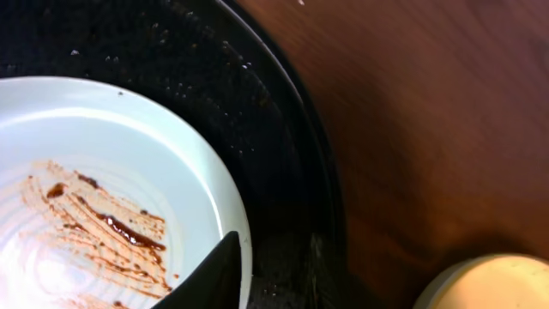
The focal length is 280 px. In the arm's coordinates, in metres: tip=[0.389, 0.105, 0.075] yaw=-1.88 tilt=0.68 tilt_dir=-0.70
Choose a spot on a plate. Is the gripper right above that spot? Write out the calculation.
Plate: pixel (104, 154)
Where the gripper would land: (232, 233)
Offset right in the picture: about -0.073 m
Offset up in the picture: about 0.043 m
Picture right, in the arm's axes = (cos(yaw), sin(yaw)) = (cos(-1.88), sin(-1.88)) = (-0.304, -0.953)
Picture up, in the arm's axes = (-sin(yaw), cos(yaw)) = (0.953, -0.304)
Move = offset right * picture right + offset up * picture up = -0.073 * (-0.304, -0.953) + 0.043 * (0.953, -0.304) = (0.063, 0.056) m
New position = tip + move = (0.389, 0.105) + (0.063, 0.056) = (0.452, 0.161) m
Distance to move = sqrt(0.063^2 + 0.056^2) = 0.084 m
Lined up (within 0.02 m)? 0.084 >= 0.02, so no
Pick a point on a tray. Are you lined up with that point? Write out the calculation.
Tray: pixel (256, 102)
Where the gripper would land: (232, 233)
Offset right in the picture: about 0.012 m
Offset up in the picture: about 0.085 m
Picture right, in the arm's axes = (cos(yaw), sin(yaw)) = (cos(-1.88), sin(-1.88)) = (-0.304, -0.953)
Picture up, in the arm's axes = (-sin(yaw), cos(yaw)) = (0.953, -0.304)
Move = offset right * picture right + offset up * picture up = 0.012 * (-0.304, -0.953) + 0.085 * (0.953, -0.304) = (0.077, -0.037) m
New position = tip + move = (0.389, 0.105) + (0.077, -0.037) = (0.466, 0.068) m
Distance to move = sqrt(0.077^2 + (-0.037)^2) = 0.085 m
Lined up (within 0.02 m)? 0.085 >= 0.02, so no
